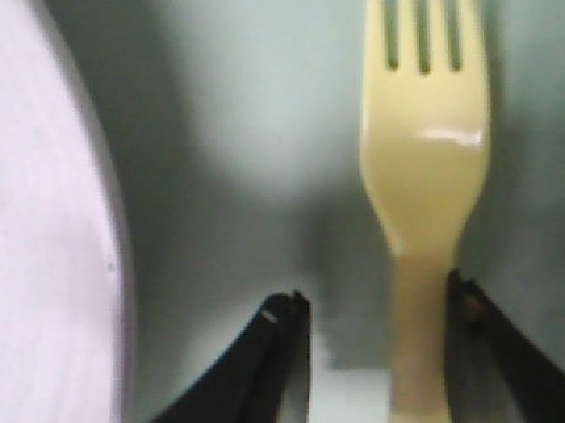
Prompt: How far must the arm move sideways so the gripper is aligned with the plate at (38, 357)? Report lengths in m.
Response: left by 0.074 m

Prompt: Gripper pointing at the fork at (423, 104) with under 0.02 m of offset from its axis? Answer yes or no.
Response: no

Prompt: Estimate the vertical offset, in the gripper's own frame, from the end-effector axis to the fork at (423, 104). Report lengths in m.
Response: up by 0.038 m

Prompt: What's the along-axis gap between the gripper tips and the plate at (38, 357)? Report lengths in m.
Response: about 0.021 m

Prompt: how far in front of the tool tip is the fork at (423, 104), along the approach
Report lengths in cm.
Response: about 2.2 cm

